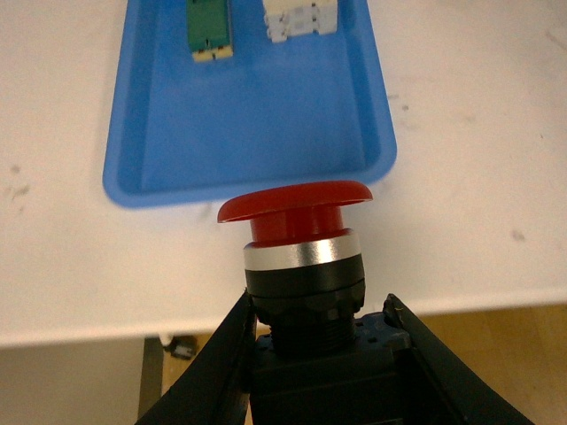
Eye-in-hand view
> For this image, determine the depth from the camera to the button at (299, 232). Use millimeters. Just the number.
80
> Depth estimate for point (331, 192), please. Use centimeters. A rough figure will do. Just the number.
8
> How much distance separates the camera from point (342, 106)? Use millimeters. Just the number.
324
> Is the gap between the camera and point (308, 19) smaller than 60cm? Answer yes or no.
Yes.
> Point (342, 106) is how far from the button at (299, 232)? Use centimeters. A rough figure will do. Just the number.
27
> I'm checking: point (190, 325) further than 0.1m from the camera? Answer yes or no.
Yes.
